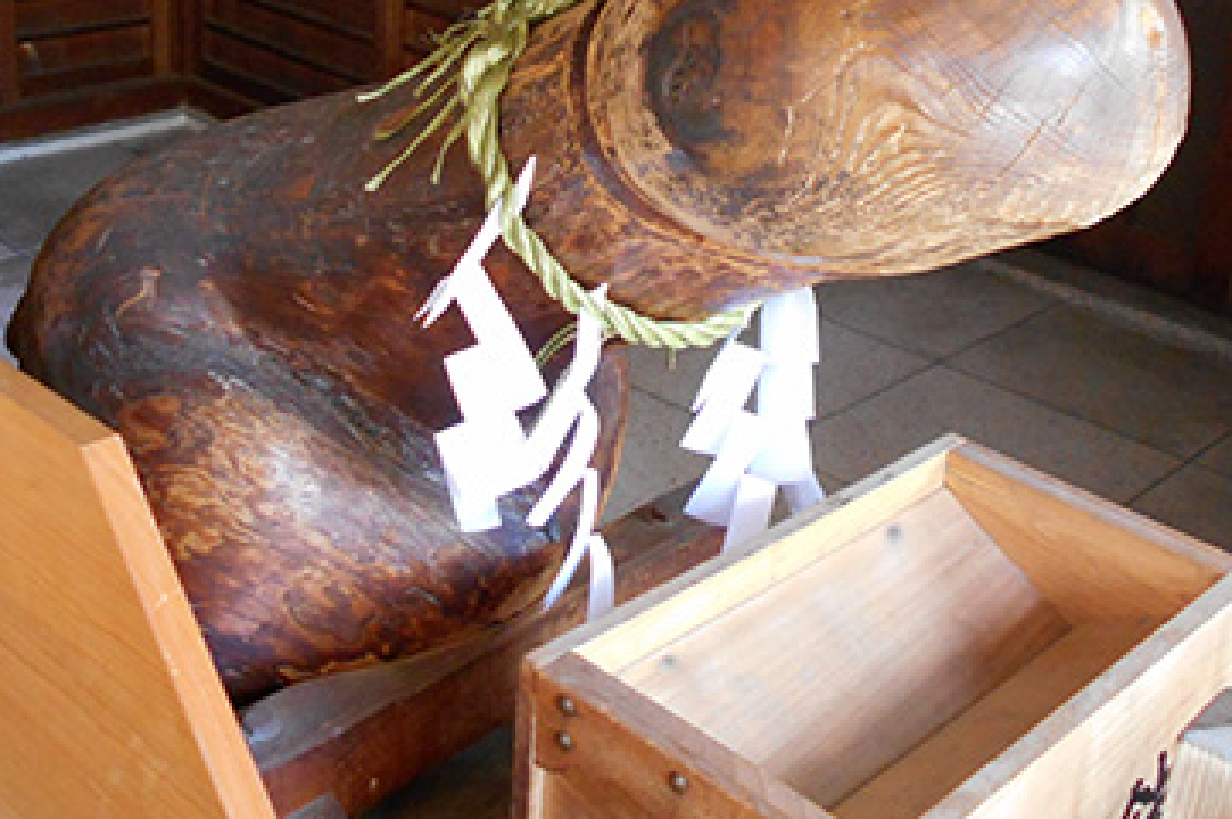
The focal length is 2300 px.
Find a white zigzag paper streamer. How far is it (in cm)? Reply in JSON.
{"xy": [503, 404], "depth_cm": 257.7}
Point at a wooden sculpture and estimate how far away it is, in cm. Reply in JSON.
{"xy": [636, 199], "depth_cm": 248.1}
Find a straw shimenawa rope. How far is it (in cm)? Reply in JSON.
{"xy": [479, 93], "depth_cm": 258.9}
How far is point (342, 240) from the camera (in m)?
2.718
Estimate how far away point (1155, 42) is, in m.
2.277
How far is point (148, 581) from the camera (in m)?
1.998
